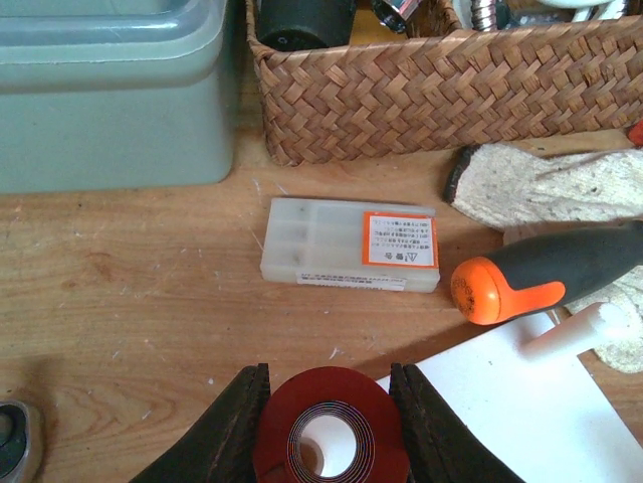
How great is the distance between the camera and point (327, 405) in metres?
0.087

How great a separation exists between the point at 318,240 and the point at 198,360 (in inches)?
3.53

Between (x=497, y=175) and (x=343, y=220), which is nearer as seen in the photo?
(x=343, y=220)

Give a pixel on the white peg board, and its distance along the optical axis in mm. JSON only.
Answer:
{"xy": [522, 403], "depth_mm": 181}

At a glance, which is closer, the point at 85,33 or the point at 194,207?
the point at 85,33

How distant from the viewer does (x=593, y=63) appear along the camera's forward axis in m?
0.222

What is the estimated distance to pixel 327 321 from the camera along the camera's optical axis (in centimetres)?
21.5

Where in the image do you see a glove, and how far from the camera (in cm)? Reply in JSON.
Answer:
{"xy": [563, 186], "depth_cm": 24.5}

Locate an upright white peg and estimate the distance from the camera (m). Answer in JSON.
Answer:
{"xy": [573, 332], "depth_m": 0.148}

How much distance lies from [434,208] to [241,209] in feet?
0.404

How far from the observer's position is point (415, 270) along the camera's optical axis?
211 mm

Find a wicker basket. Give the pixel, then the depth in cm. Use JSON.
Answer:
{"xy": [442, 91], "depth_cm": 22.1}

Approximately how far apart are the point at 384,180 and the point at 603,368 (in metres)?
0.163

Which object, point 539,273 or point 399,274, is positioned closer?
point 539,273

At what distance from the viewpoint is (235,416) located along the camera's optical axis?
6.7 cm

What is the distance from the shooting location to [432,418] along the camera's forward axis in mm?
65

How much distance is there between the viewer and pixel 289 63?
0.195 meters

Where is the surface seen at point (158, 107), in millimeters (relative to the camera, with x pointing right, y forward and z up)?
(-80, 184, 66)

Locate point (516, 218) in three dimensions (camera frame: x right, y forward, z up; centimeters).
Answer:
(11.5, 23.8, 1.7)

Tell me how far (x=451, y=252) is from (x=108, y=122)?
7.82 inches

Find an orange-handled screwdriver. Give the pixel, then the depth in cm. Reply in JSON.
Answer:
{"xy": [543, 282], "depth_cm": 18.4}

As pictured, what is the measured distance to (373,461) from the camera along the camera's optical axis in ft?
0.261

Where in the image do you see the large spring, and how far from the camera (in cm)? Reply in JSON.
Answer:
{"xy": [337, 397], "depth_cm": 8.6}
